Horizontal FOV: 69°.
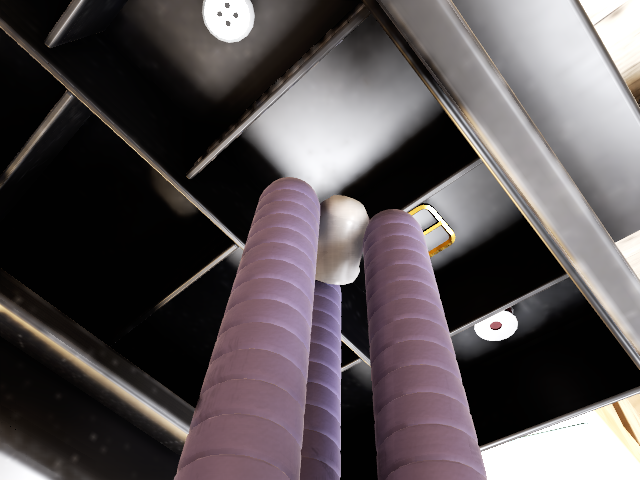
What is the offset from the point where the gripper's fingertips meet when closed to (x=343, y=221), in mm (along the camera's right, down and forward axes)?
(3, -3, -16)

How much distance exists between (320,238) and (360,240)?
1.1cm

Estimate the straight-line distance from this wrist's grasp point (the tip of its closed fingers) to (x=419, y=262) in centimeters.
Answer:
3.8

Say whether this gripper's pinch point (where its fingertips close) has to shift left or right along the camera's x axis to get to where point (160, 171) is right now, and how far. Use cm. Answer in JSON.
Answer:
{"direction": "left", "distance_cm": 6.2}

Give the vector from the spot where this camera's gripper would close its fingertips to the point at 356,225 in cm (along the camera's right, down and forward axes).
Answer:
(0.6, -0.2, -1.6)

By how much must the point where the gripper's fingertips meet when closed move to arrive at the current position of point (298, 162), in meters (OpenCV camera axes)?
(-0.013, -0.032, 0.069)

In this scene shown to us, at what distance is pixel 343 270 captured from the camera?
13.0 cm

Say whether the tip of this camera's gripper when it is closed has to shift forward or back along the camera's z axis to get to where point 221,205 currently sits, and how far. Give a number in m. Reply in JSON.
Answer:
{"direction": "forward", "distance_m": 0.046}

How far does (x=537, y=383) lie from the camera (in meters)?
0.233

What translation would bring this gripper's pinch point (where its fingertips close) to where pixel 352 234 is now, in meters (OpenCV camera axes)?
(0.005, 0.001, -0.015)

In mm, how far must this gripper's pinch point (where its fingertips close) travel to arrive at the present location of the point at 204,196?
64

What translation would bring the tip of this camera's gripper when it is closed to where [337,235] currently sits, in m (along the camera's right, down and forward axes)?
(0.001, 0.001, -0.015)

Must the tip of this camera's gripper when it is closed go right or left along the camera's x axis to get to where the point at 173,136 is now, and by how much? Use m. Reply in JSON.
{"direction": "left", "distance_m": 0.062}

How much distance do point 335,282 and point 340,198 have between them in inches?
0.92

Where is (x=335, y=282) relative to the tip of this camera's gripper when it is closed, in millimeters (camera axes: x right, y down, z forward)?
(1, 14, -10)

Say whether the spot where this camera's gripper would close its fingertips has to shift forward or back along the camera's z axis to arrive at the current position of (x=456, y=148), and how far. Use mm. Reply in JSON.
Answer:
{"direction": "forward", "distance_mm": 38}

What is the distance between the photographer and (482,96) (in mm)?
126

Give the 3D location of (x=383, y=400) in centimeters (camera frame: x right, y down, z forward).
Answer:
(1.1, 2.8, 8.2)

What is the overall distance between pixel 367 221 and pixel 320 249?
0.050 feet

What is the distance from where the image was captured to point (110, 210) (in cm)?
23.4
